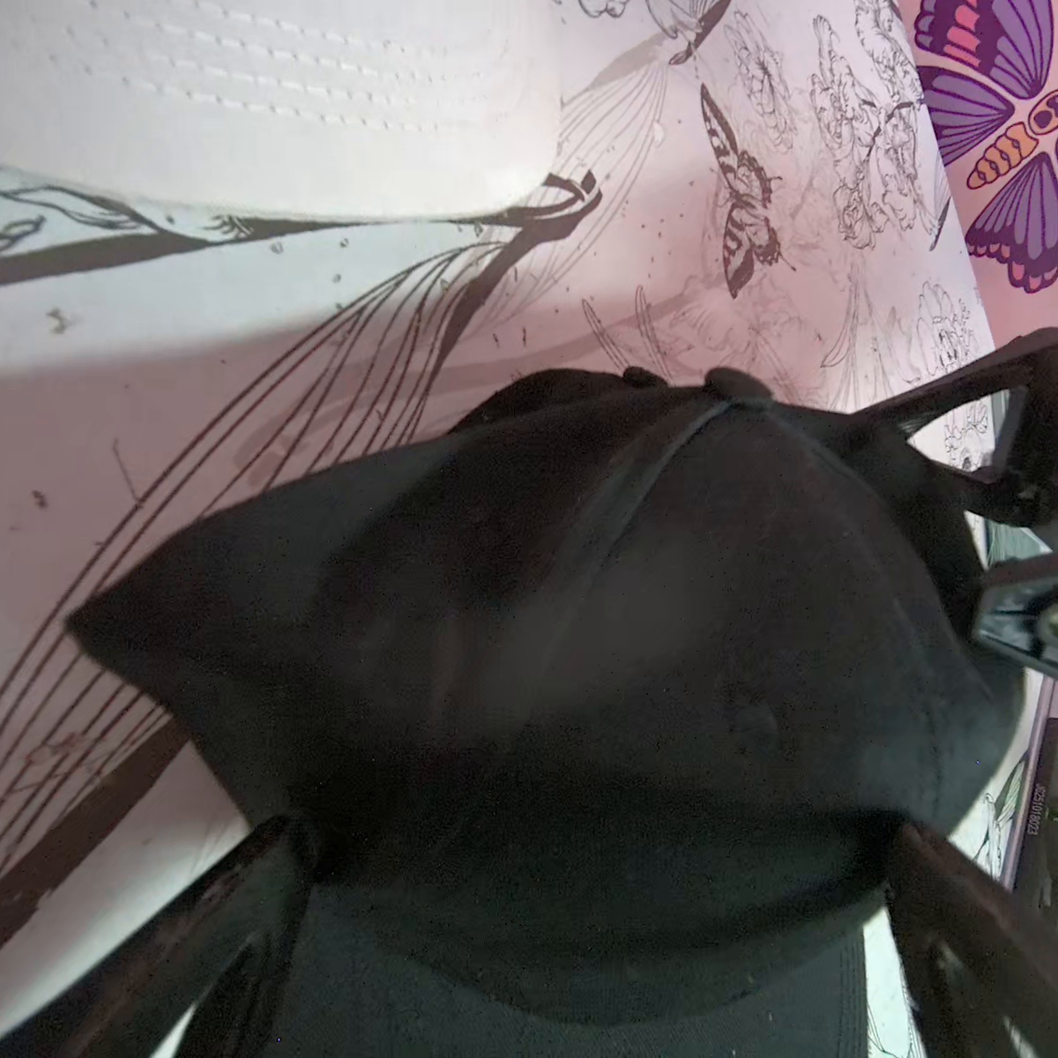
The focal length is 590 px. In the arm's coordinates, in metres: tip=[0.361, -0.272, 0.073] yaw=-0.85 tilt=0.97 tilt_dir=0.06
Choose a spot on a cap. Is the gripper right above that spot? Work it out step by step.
Cap: pixel (271, 108)
Spot straight below the gripper: (426, 796)
Error right in the picture ≈ -0.054 m
Error up in the picture ≈ 0.128 m
Picture right, in the arm's axes = (cos(yaw), sin(yaw)) = (cos(-0.85), sin(-0.85)) = (0.660, -0.751)
Picture up, in the arm's axes = (-sin(yaw), cos(yaw)) = (0.751, 0.660)
Move = error right * picture right + error up * picture up = -0.054 * (0.660, -0.751) + 0.128 * (0.751, 0.660) = (0.060, 0.125) m
Target = tip + move = (0.361, -0.272) + (0.060, 0.125) = (0.421, -0.147) m
Length of the move = sqrt(0.060^2 + 0.125^2) = 0.139 m
Lined up (within 0.02 m)? 0.139 >= 0.02, so no
